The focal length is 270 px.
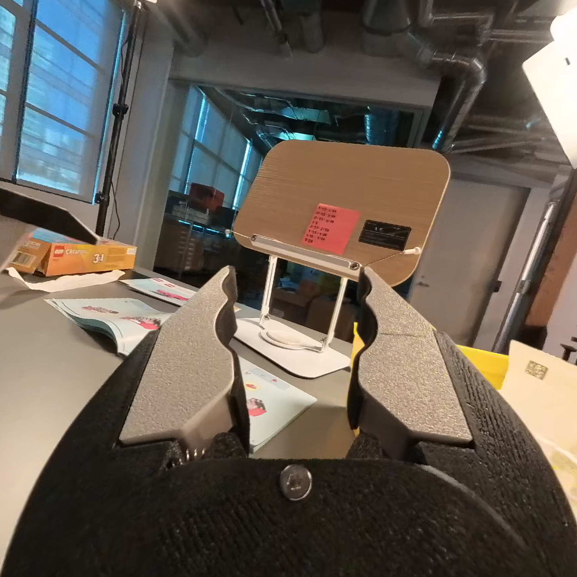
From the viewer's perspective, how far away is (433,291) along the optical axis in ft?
12.16

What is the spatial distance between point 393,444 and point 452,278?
13.768 ft

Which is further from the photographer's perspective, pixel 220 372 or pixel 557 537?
pixel 220 372

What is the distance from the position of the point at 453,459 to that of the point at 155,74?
4229mm

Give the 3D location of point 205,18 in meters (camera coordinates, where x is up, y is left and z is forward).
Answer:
(2.941, 0.890, 3.071)

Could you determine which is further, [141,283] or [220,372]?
[141,283]

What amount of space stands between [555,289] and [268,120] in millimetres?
4220

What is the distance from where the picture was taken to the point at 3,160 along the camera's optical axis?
8.180 ft

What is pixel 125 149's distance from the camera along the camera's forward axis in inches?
131.40

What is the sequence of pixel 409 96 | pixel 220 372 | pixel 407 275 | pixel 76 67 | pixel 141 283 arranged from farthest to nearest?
pixel 76 67 > pixel 409 96 > pixel 141 283 > pixel 407 275 > pixel 220 372

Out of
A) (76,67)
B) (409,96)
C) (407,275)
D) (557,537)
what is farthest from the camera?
(76,67)

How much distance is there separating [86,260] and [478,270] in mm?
4167

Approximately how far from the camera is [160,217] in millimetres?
3663

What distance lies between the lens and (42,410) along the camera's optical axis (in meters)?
0.21

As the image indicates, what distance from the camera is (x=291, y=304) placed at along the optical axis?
10.739ft

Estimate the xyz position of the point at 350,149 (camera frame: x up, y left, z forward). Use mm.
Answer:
(245, -111, 484)

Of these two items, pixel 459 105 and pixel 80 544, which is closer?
pixel 80 544

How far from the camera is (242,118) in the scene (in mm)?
4786

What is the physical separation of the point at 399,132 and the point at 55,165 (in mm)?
4176

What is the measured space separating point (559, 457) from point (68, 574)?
26.6cm

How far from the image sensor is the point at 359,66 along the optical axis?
2.60m

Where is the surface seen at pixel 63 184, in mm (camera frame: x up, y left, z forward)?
(1086, 2352, 2981)

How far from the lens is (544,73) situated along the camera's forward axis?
479 mm
